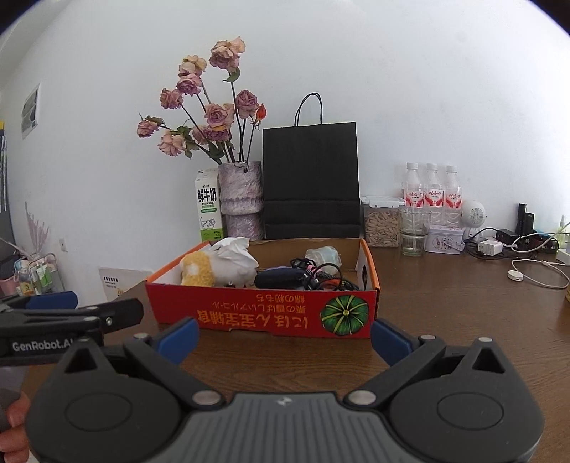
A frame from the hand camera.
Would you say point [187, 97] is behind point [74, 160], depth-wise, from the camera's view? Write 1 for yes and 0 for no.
0
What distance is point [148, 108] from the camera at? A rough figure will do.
I'd say 80 cm.
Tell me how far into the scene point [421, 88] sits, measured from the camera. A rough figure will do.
It's 58 cm away.
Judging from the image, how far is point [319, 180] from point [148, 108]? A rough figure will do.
roughly 74 cm
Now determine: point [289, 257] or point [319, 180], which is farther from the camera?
Point [319, 180], by depth.
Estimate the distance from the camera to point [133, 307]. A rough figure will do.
Close to 16 cm.
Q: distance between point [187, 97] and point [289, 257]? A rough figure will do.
About 69 cm.
